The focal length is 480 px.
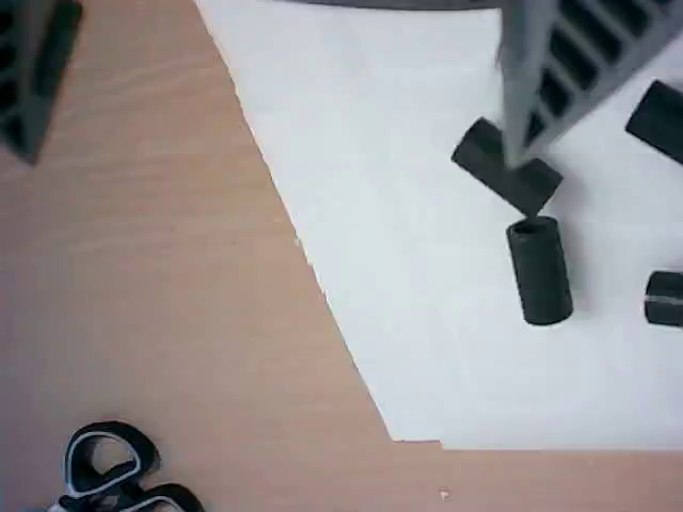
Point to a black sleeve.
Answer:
[512, 176]

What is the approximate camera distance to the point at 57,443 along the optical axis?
0.793ft

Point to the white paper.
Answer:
(428, 319)
